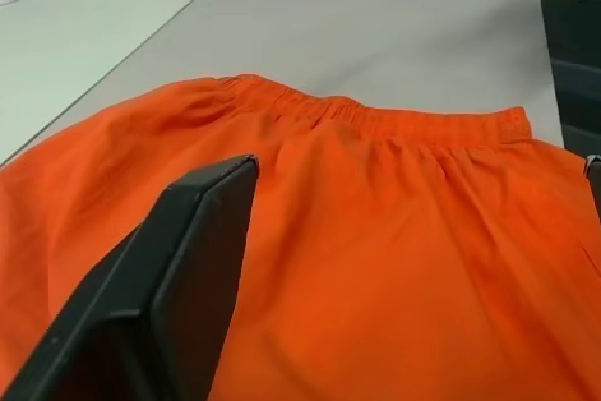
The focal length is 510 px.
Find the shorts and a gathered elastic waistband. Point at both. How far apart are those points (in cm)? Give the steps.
Shorts: at (430, 280), depth ≈ 23.2 cm
Gathered elastic waistband: at (257, 93), depth ≈ 36.1 cm
Offset across the image ≈ 14.8 cm
Depth offset = 36.1 − 23.2 = 12.9 cm
Distance = √(offset across the image² + depth offset²) = √(14.8² + 12.9²) = 19.6 cm
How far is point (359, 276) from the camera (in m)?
0.23
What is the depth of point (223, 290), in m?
0.08
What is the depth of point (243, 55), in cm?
45.5
